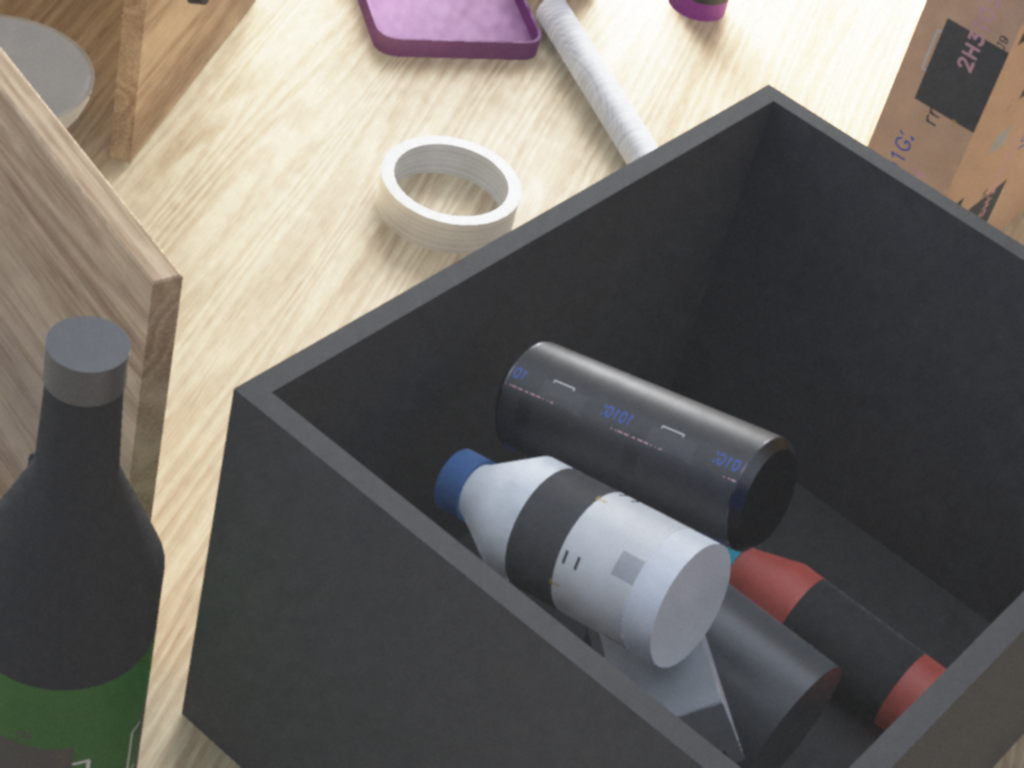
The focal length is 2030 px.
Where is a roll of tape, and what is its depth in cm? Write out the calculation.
Position in the image: (437, 224)
Edge pixels: (379, 179), (516, 210)
Size in pixels = sqrt((516 - 379)^2 + (210 - 179)^2) = 140 px
True size: about 8.9 cm
Depth = focal length * true size / size in pixels = 2030 * 8.9 / 140 = 129.1 cm
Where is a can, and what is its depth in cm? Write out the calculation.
Position in the image: (648, 444)
Edge pixels: (499, 386), (787, 505)
Size in pixels = sqrt((787 - 499)^2 + (505 - 386)^2) = 312 px
True size: about 14.0 cm
Depth = focal length * true size / size in pixels = 2030 * 14.0 / 312 = 91.1 cm
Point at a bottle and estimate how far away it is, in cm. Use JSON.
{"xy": [77, 570], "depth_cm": 76.6}
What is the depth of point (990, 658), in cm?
81.9
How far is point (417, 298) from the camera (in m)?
0.91
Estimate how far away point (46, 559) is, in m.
0.76
